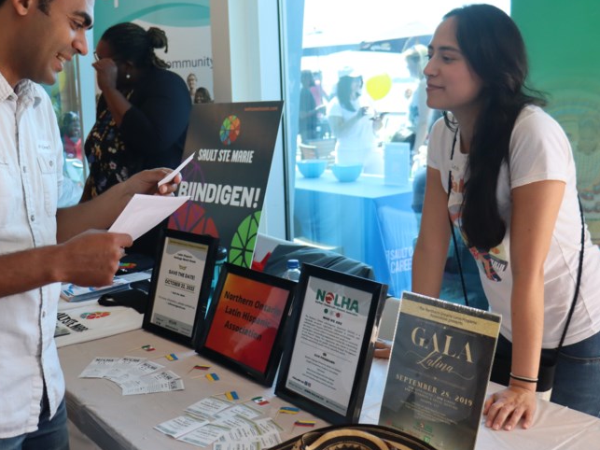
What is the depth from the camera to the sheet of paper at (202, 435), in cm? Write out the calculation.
Edges: (176, 440), (229, 428)
Actual size across the line of sight: about 10.3 cm
Size in the image = sqrt((229 - 176)^2 + (440 - 428)^2) = 54 px
Focal length: about 650 px
Distance = focal length * actual size / size in the image = 650 * 10.3 / 54 = 124.0 cm
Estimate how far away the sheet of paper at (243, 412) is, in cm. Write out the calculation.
Edges: (224, 409), (263, 414)
Actual size across the line of sight: about 8.2 cm
Size in the image = sqrt((263 - 224)^2 + (414 - 409)^2) = 39 px
Distance = focal length * actual size / size in the image = 650 * 8.2 / 39 = 136.7 cm
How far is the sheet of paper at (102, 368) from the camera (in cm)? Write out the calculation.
Edges: (78, 377), (120, 360)
Actual size across the line of sight: about 11.3 cm
Size in the image = sqrt((120 - 78)^2 + (377 - 360)^2) = 45 px
Distance = focal length * actual size / size in the image = 650 * 11.3 / 45 = 163.2 cm
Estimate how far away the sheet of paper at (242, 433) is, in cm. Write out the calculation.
Edges: (218, 437), (260, 434)
Actual size across the line of sight: about 8.0 cm
Size in the image = sqrt((260 - 218)^2 + (437 - 434)^2) = 42 px
Distance = focal length * actual size / size in the image = 650 * 8.0 / 42 = 123.8 cm
